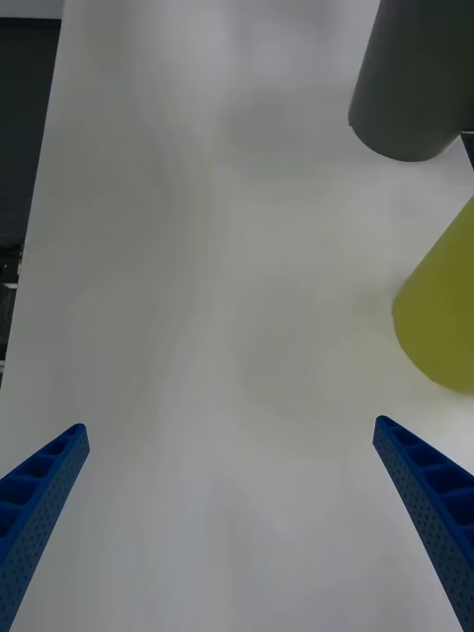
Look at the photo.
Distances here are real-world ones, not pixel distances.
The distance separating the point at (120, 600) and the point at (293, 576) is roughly 0.151 m.
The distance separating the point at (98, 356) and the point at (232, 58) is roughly 0.521 m.
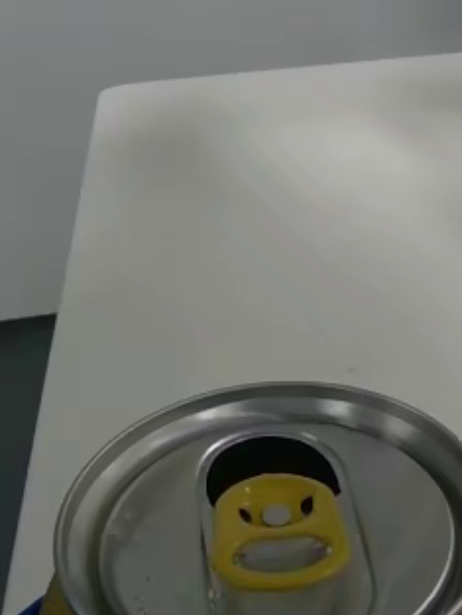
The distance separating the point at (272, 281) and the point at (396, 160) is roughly 0.248 m.
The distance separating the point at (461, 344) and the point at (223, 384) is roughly 0.115 m.
